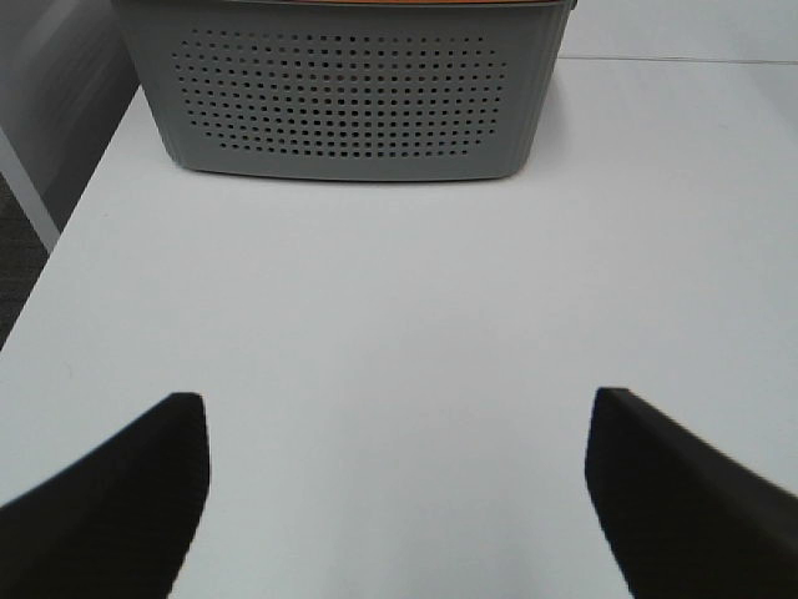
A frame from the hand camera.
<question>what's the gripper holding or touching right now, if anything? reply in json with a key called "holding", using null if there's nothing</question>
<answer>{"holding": null}</answer>
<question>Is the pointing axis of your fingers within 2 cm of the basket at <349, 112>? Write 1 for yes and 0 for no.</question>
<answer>0</answer>
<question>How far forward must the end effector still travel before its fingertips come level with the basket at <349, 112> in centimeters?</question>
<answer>39.5 cm.</answer>
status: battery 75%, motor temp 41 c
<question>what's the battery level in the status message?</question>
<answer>75%</answer>
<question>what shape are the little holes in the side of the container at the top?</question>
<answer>they're small rounded holes, set out in neat rows.</answer>
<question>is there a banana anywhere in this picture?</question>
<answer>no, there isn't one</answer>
